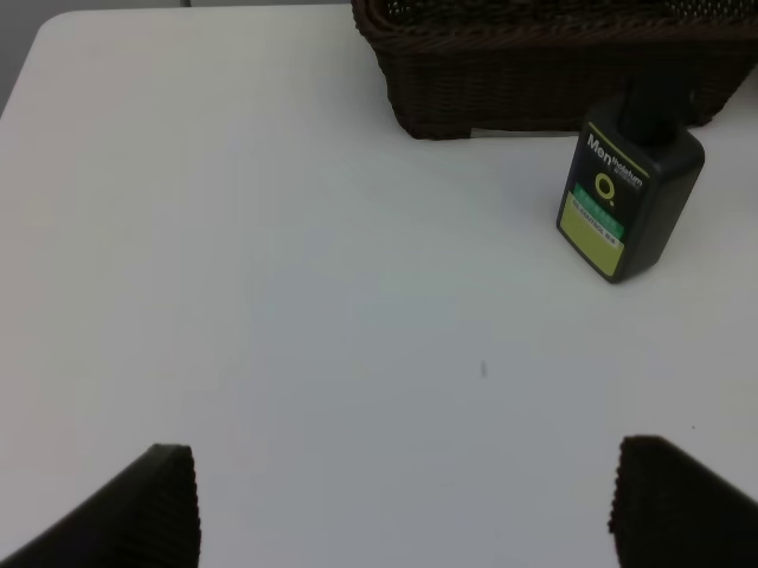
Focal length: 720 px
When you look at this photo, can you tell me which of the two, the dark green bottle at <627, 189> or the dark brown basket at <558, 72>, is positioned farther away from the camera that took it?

The dark brown basket

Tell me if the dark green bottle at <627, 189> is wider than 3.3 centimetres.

Yep

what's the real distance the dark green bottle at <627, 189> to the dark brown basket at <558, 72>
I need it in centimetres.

Approximately 12 centimetres

